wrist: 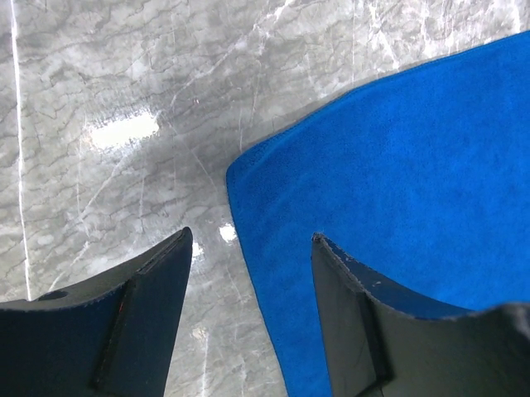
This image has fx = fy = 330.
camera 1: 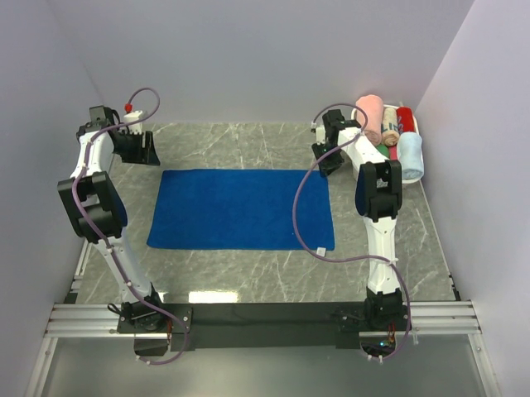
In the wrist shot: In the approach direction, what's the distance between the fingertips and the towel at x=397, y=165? Only counting the approach direction, the towel at x=397, y=165 is forward of the fingertip plane by 11.9 cm.
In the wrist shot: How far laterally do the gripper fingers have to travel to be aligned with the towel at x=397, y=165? For the fingers to line up with the towel at x=397, y=165, the hand should shift 11.9 cm right.
